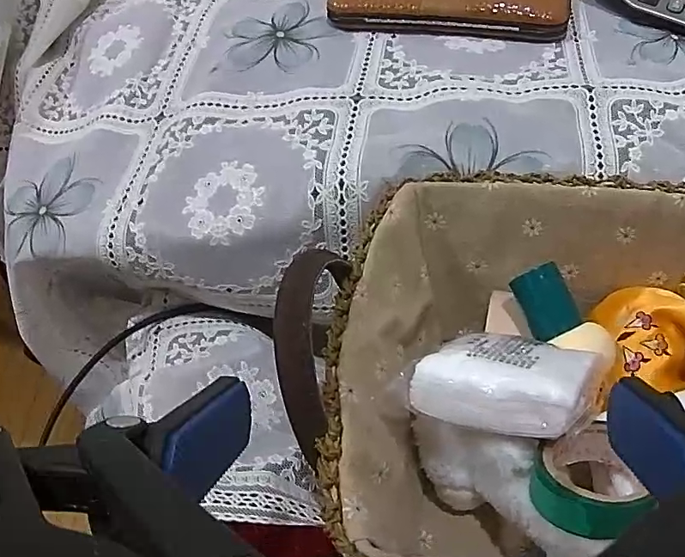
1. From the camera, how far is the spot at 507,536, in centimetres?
approx. 24.0 cm
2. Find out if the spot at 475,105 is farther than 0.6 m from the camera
no
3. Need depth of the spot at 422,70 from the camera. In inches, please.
approx. 13.5 in
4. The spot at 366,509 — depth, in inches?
approx. 7.9 in
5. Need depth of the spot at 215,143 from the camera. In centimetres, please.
approx. 33.9 cm
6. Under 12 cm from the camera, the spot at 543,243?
no
